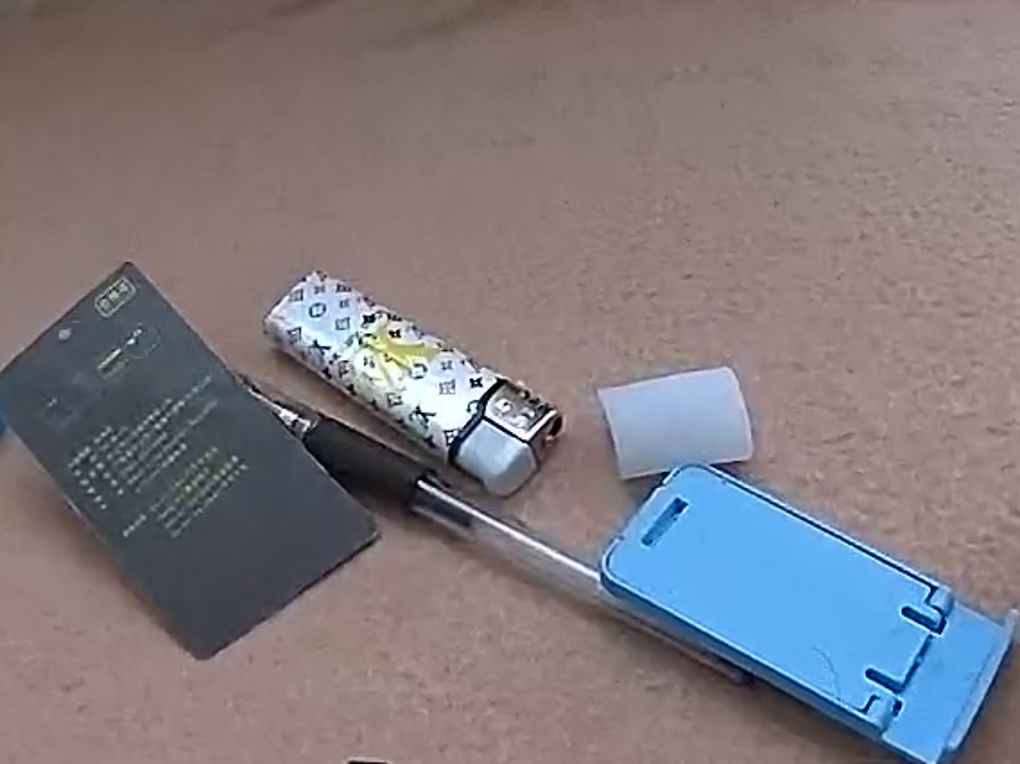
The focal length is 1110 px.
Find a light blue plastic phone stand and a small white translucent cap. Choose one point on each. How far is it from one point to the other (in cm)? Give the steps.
Light blue plastic phone stand: at (800, 608), depth ≈ 20.8 cm
Small white translucent cap: at (674, 418), depth ≈ 23.0 cm
Offset across the image ≈ 4.4 cm
Depth offset = 23.0 − 20.8 = 2.2 cm
Total distance = √(offset across the image² + depth offset²) = √(4.4² + 2.2²) = 4.9 cm
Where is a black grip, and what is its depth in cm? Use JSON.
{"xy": [416, 497], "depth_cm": 23.5}
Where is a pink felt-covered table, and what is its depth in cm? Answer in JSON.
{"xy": [612, 122], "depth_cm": 29.2}
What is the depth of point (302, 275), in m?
0.280
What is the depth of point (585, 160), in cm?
28.6
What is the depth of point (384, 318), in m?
0.255
